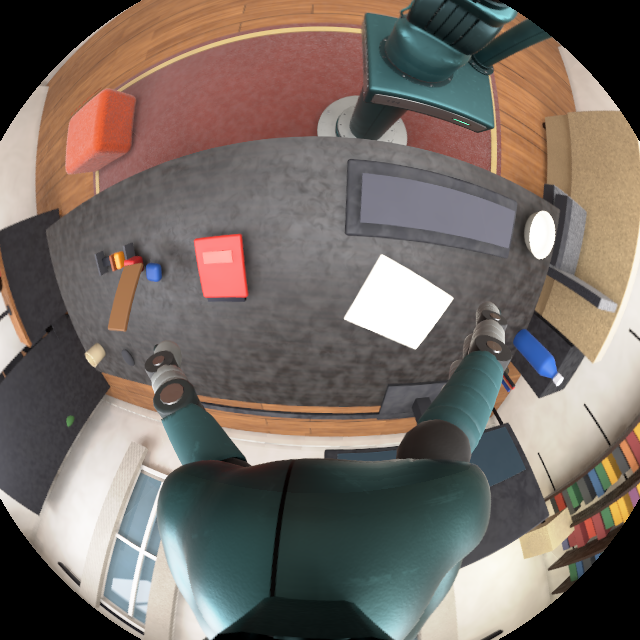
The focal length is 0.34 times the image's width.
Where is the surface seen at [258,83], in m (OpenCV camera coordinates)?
(-0.341, -1.310, 0.678)

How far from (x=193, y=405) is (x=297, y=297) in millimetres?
498

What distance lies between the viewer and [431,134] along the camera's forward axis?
0.816 metres

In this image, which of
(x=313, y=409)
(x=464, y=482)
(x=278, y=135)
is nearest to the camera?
(x=464, y=482)

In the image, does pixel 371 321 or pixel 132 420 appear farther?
pixel 132 420

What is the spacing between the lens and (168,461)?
172.2 centimetres

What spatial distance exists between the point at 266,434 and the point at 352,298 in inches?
88.16

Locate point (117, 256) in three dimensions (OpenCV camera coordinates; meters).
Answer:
(-0.593, -0.186, 0.434)

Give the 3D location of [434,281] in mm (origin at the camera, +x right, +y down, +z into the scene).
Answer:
(309, -104, 536)

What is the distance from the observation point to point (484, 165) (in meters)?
0.858

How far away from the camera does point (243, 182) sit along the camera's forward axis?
419mm

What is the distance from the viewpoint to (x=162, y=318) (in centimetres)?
61.0

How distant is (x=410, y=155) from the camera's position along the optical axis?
377 millimetres

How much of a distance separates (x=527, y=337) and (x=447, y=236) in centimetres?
54.8

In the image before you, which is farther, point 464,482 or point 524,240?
point 524,240

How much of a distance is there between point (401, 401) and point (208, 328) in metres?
0.727

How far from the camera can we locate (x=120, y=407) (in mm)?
2148

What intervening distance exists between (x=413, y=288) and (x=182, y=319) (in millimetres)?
692

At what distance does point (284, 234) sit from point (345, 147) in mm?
250

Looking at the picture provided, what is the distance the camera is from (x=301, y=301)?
0.575 m

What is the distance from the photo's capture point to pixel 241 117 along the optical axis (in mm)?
795

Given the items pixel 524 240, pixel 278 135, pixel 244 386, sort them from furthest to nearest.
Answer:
1. pixel 278 135
2. pixel 244 386
3. pixel 524 240

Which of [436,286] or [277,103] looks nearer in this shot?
[436,286]
